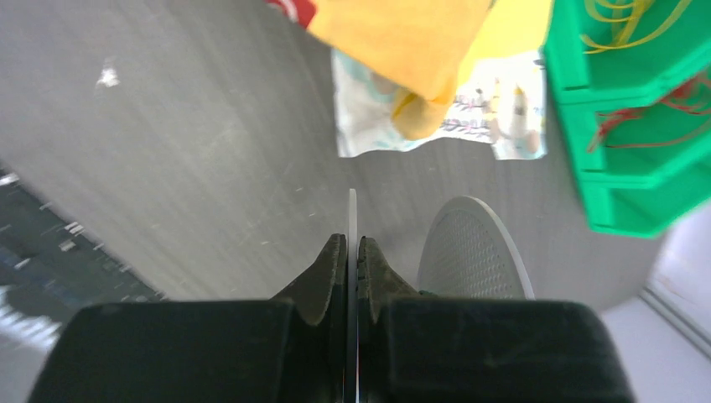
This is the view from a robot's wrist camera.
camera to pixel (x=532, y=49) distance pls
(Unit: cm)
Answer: I'd estimate 27.9 cm.
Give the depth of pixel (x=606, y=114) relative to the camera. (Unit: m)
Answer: Close to 0.385 m.
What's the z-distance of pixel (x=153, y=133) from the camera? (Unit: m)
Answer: 0.270 m.
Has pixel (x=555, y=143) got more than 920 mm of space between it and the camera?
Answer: no
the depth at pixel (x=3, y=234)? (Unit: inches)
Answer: Around 11.0 in.
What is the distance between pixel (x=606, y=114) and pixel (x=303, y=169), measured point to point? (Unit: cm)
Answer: It's about 32.8 cm.
